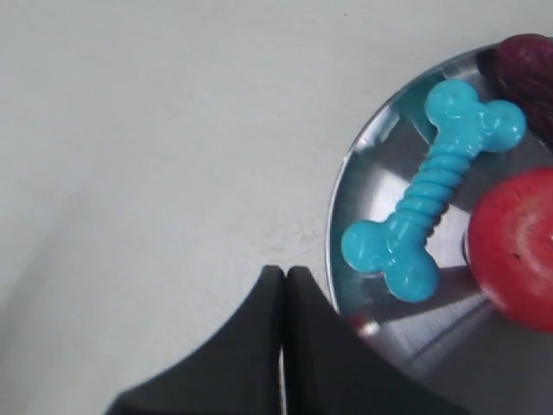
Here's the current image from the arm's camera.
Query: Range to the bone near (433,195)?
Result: approx. 242mm
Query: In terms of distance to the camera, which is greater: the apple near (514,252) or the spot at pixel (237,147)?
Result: the spot at pixel (237,147)
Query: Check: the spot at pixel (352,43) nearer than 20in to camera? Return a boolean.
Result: true
